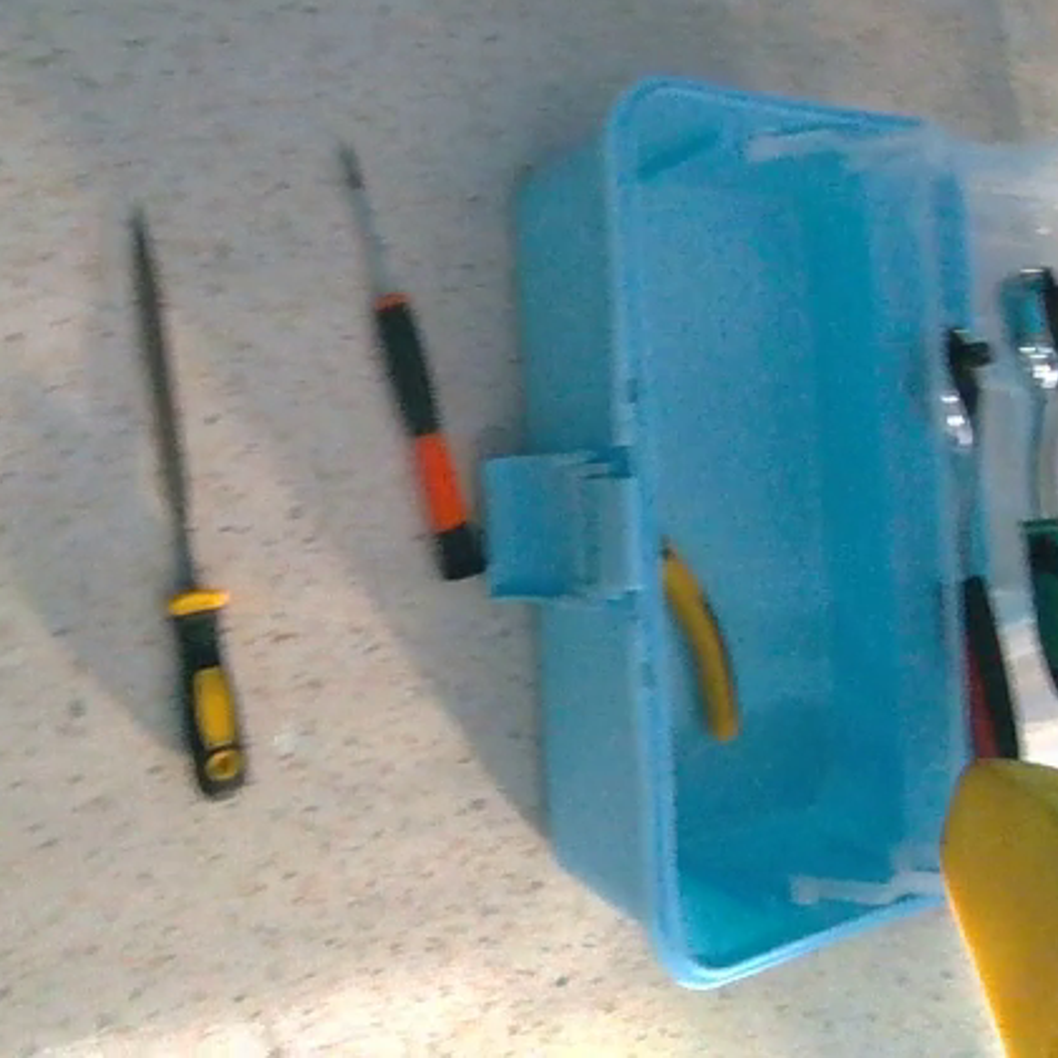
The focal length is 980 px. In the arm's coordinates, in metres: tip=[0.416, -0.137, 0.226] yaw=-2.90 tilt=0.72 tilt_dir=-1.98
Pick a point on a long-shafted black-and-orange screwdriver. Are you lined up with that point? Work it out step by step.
Long-shafted black-and-orange screwdriver: at (462, 560)
Where the gripper would land if lowered straight down: (104, 623)
Gap right in the picture ≈ 0.110 m
Gap up in the picture ≈ 0.017 m
Picture right, in the arm's axes = (cos(yaw), sin(yaw)) = (cos(-2.90), sin(-2.90)) = (-0.971, -0.239)
Picture up, in the arm's axes = (-sin(yaw), cos(yaw)) = (0.239, -0.971)
Move = gap right × picture right + gap up × picture up = 0.110 × (-0.971, -0.239) + 0.017 × (0.239, -0.971) = (-0.103, -0.043) m
Goal = tip + move = (0.416, -0.137) + (-0.103, -0.043) = (0.313, -0.180) m
Distance to move = √((-0.103)² + (-0.043)²) = 0.112 m
Lined up (within 0.02 m)? 0.112 ≥ 0.02, so no
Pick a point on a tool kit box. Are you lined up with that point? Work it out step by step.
Tool kit box: at (751, 270)
Where the gripper would land if lowered straight down: (104, 623)
Gap right in the picture ≈ 0.242 m
Gap up in the picture ≈ 0.130 m
Picture right, in the arm's axes = (cos(yaw), sin(yaw)) = (cos(-2.90), sin(-2.90)) = (-0.971, -0.239)
Picture up, in the arm's axes = (-sin(yaw), cos(yaw)) = (0.239, -0.971)
Move = gap right × picture right + gap up × picture up = 0.242 × (-0.971, -0.239) + 0.130 × (0.239, -0.971) = (-0.204, -0.184) m
Goal = tip + move = (0.416, -0.137) + (-0.204, -0.184) = (0.212, -0.321) m
Distance to move = √((-0.204)² + (-0.184)²) = 0.275 m
Lined up (within 0.02 m)? 0.275 ≥ 0.02, so no
